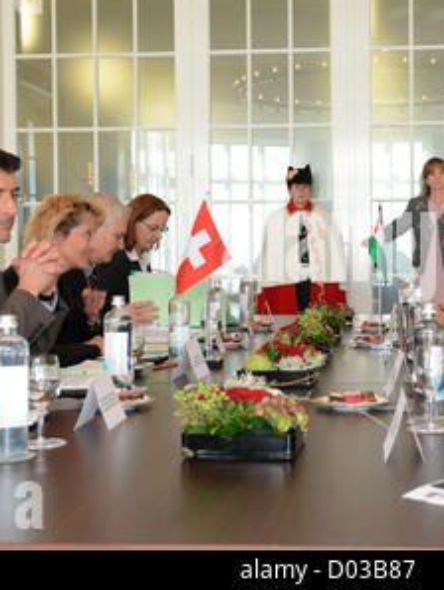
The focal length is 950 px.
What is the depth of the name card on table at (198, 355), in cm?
248.4
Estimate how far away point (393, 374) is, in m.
1.95
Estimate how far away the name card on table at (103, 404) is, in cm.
192.0
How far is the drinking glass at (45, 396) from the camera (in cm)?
178.1
